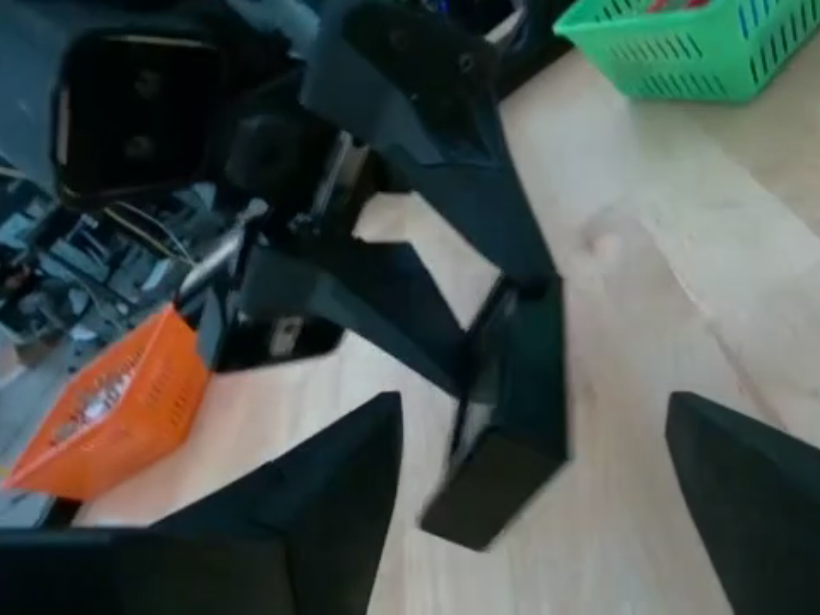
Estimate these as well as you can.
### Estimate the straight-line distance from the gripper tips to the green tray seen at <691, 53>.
It's 21 cm.

